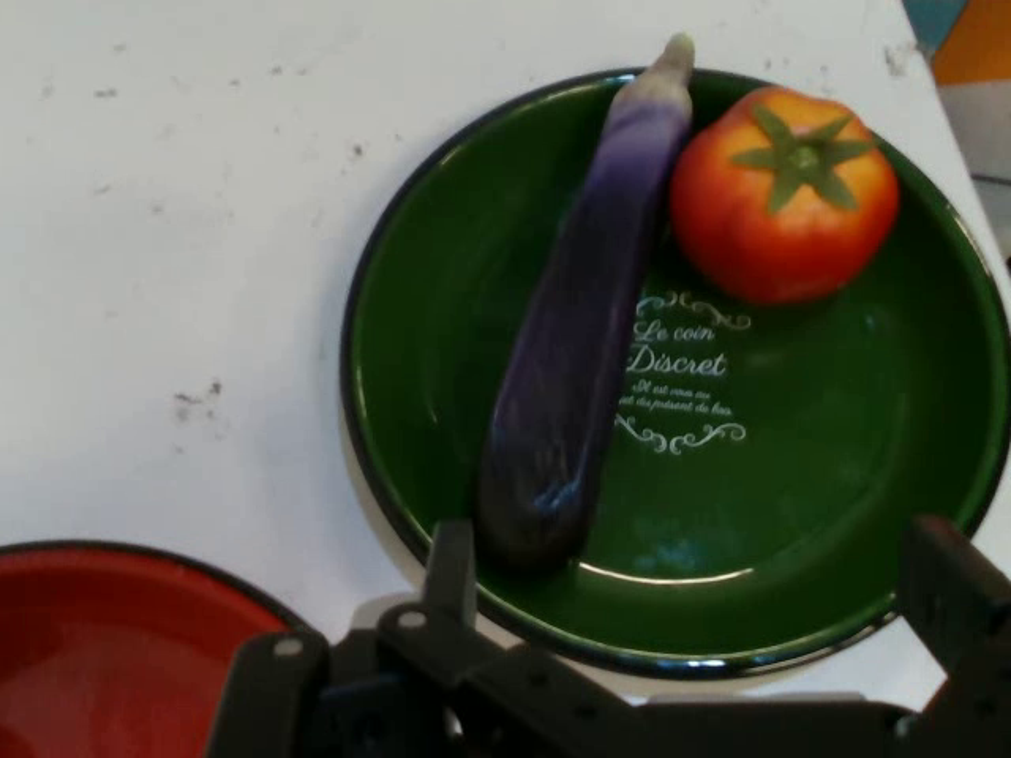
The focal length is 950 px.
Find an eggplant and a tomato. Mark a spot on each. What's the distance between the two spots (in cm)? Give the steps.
Eggplant: pixel (556, 403), depth ≈ 30.6 cm
Tomato: pixel (784, 190), depth ≈ 31.1 cm
Gap in the image plane ≈ 10.1 cm
Depth gap = 31.1 − 30.6 = 0.5 cm
Total distance = √(gap in the image plane² + depth gap²) = √(10.1² + 0.5²) = 10.1 cm
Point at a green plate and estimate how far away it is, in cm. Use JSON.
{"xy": [784, 435], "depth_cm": 34.0}
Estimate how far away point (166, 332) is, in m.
0.36
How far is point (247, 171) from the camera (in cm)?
39.3
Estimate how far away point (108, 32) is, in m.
0.42
